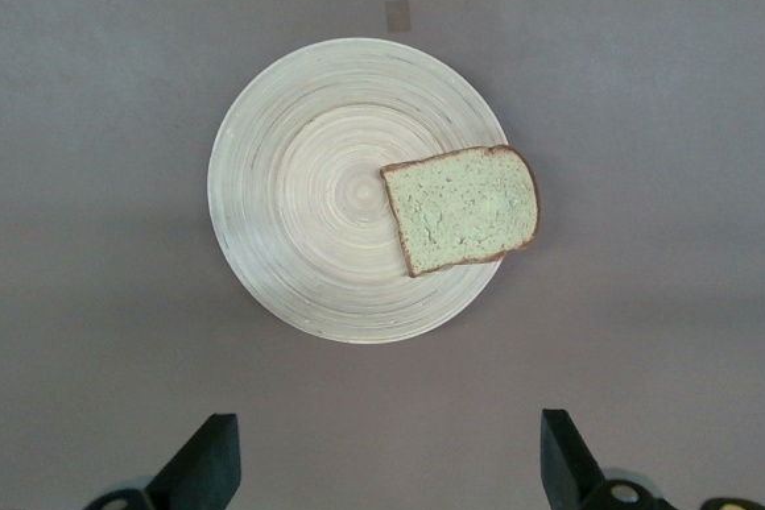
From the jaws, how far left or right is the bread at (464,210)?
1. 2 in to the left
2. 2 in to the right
2
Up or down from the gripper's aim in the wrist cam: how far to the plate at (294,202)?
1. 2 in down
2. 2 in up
2
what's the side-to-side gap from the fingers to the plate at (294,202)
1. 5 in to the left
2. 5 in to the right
1
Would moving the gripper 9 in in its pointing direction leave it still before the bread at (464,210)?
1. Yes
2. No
1
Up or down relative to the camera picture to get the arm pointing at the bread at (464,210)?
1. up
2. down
1
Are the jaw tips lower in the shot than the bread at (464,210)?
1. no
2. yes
2
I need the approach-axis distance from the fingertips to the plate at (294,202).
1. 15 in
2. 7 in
1
